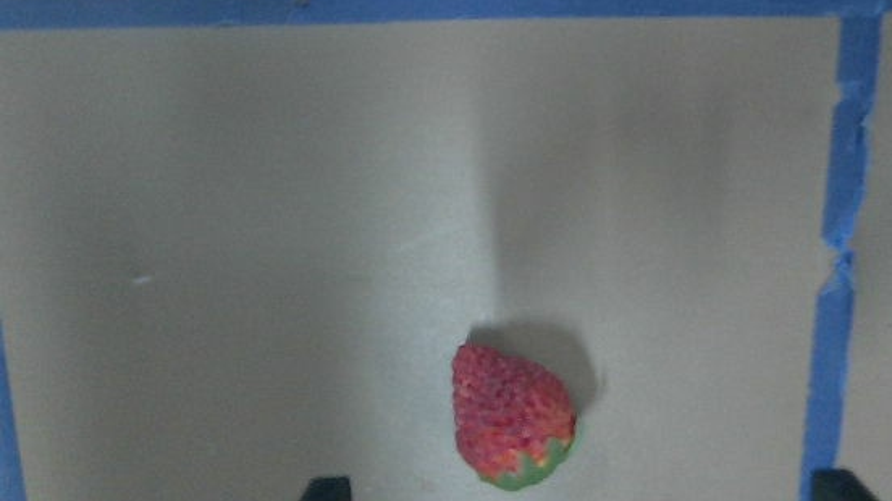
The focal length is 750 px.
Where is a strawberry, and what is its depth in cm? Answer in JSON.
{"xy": [511, 404], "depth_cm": 18.5}
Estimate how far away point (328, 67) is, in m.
0.196
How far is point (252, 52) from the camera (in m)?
0.197
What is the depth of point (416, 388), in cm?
21.1
